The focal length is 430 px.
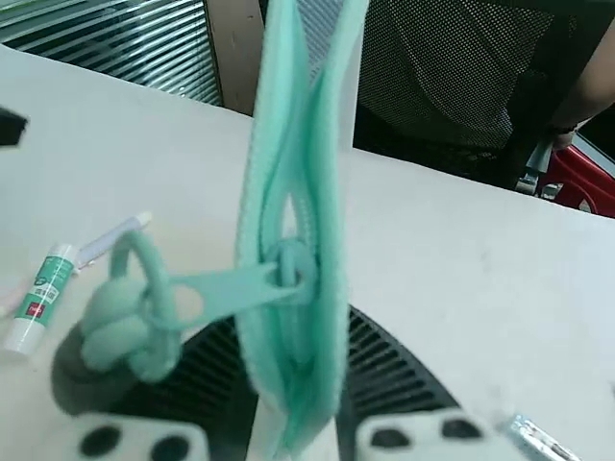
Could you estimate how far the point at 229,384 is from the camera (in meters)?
0.095

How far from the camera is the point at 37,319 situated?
28.8cm

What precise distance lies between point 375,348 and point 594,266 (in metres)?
0.379

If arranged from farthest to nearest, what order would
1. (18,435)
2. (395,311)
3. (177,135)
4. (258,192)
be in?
1. (177,135)
2. (395,311)
3. (18,435)
4. (258,192)

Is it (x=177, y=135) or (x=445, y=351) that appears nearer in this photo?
(x=445, y=351)

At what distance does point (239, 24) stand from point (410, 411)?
4.570 ft

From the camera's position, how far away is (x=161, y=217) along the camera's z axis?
38.0cm

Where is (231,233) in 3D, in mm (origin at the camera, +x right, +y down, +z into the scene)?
(-75, 3, 375)

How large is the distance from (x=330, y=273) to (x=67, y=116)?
481mm

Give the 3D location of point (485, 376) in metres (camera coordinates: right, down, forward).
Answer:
(0.118, 0.103, 0.306)

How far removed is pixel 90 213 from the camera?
0.375 meters

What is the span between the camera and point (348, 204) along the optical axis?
1.387 ft

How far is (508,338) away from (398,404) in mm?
282

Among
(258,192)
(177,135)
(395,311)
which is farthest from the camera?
(177,135)

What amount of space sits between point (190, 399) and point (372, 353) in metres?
0.043

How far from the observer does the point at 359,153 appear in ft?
1.603

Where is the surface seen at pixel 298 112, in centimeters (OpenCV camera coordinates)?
(-0.5, -2.8, 10.2)

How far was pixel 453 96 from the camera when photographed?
544mm

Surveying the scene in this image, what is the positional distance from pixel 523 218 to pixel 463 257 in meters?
0.099

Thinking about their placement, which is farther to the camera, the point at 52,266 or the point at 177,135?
the point at 177,135

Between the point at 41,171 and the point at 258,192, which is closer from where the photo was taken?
the point at 258,192

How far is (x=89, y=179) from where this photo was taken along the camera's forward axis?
0.405m

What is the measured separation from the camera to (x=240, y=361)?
3.99 inches
